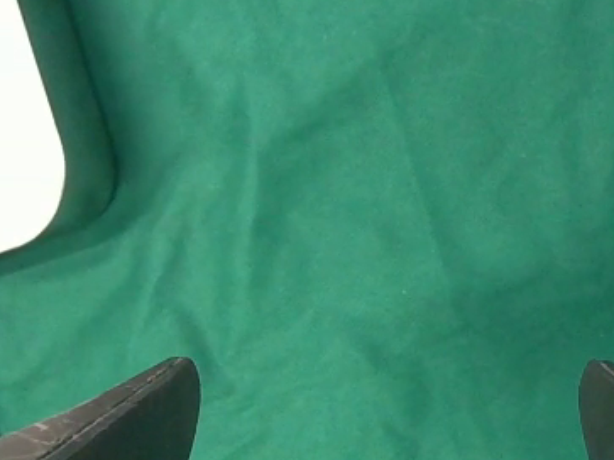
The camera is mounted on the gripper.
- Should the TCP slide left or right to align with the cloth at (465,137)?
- Right
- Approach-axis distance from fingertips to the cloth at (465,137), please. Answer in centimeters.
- 11.6 cm
